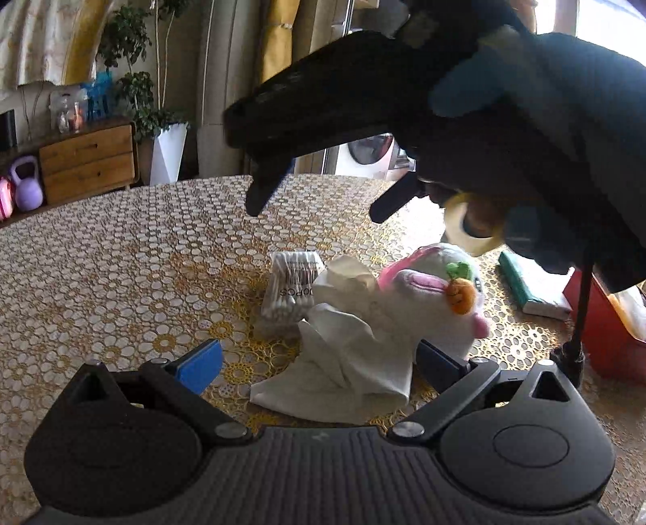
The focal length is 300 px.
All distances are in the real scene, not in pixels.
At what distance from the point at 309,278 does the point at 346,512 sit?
0.228 meters

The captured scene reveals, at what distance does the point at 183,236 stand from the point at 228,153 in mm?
1376

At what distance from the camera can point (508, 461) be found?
42 millimetres

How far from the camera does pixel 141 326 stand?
0.708ft

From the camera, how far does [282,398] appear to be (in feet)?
0.578

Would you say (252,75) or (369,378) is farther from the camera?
(252,75)

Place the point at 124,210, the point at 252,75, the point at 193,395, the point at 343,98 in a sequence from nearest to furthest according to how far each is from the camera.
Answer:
the point at 193,395 → the point at 343,98 → the point at 124,210 → the point at 252,75

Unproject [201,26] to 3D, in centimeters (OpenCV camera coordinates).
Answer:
(-64.6, -130.7, 114.2)

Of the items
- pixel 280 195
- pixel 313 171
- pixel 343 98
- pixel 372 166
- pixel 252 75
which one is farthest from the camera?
pixel 372 166

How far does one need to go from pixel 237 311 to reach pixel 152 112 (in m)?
1.486

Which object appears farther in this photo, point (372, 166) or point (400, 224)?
point (372, 166)

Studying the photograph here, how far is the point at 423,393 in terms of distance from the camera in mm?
204

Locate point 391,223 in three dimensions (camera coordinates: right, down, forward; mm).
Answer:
(106, -67, 442)

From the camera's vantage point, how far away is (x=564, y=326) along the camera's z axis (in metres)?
0.286

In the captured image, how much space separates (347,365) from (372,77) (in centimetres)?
15.0

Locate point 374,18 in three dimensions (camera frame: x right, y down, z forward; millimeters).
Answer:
(416, -1929, 1705)

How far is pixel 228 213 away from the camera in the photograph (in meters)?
0.400

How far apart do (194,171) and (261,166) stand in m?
1.773

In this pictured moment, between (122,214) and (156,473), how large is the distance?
426 mm

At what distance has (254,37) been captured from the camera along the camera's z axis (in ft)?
3.863

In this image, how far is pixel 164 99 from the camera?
4.234 feet

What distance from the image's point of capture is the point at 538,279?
327 millimetres

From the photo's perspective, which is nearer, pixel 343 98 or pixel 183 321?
pixel 343 98
